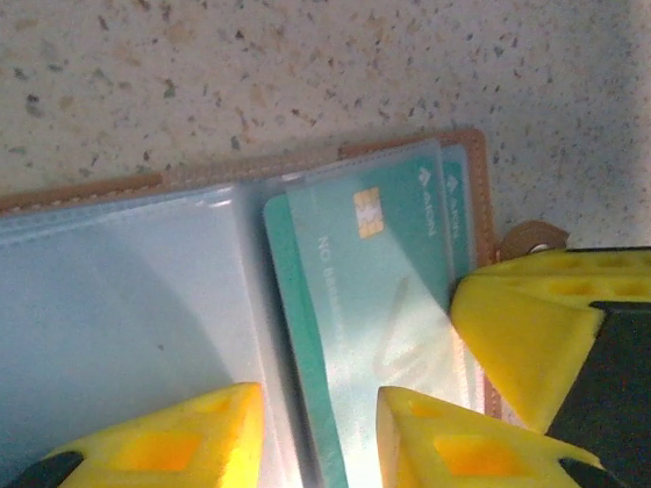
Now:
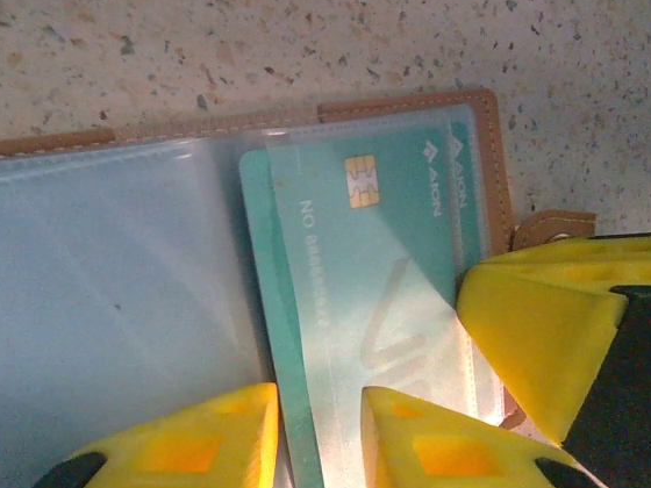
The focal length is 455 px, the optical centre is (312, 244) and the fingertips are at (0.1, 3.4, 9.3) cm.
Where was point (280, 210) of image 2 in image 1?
[300, 246]
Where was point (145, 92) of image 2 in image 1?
[185, 133]
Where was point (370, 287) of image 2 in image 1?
[379, 309]
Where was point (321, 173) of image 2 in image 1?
[334, 208]
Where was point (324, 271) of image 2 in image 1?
[341, 299]
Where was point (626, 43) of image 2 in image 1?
[587, 86]
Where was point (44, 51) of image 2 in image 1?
[94, 95]
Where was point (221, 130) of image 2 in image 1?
[253, 171]
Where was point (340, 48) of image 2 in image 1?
[356, 91]
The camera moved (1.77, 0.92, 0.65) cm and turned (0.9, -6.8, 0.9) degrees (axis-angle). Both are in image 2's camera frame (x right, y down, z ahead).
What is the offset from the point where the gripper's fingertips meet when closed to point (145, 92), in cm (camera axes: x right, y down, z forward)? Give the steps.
Match in image 1: (185, 133)
Lens distortion: small
Without the rotation = (185, 133) rotated by (-0.9, 6.8, -0.9) degrees = (240, 145)
Parallax in x = 240 − 145 = 95 px
Pixels from centre = 240 − 312 = -72 px
Depth = (focal length × move right − pixels from centre × move ahead) ÷ parallax = (455 × 1.77 − (-72) × 0.65) ÷ 95 = (805.35 − (-46.8)) ÷ 95 = 852.15 ÷ 95 = 9.0 cm
Right of the camera = (x − centre x) × depth ÷ focal length = (145 − 312) × 9.0 ÷ 455 = -3.3 cm
Down from the camera = (y − centre y) × depth ÷ focal length = (92 − 244) × 9.0 ÷ 455 = -3.0 cm
From the fingertips = (right, down, depth) − fingertips = (-3.3, -3.0, 9.0) − (0.1, 3.4, 9.3) = (-3.4, -6.4, -0.3) cm
Between the fingers? no
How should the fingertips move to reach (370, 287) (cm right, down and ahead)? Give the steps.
Match in image 1: (379, 309)
Lens distortion: small
Without the rotation = (379, 309) rotated by (-0.9, 6.8, -0.9) degrees = (437, 317)
Parallax in x = 437 − 370 = 67 px
Pixels from centre = 437 − 312 = 125 px
Depth = (focal length × move right − pixels from centre × move ahead) ÷ parallax = (455 × 1.77 − 125 × 0.65) ÷ 67 = (805.35 − 81.25) ÷ 67 = 724.1 ÷ 67 = 10.8 cm
Right of the camera = (x − centre x) × depth ÷ focal length = (370 − 312) × 10.8 ÷ 455 = 1.4 cm
Down from the camera = (y − centre y) × depth ÷ focal length = (287 − 244) × 10.8 ÷ 455 = 1.0 cm
From the fingertips = (right, down, depth) − fingertips = (1.4, 1.0, 10.8) − (0.1, 3.4, 9.3) = (1.3, -2.4, 1.5) cm
Between the fingers? no
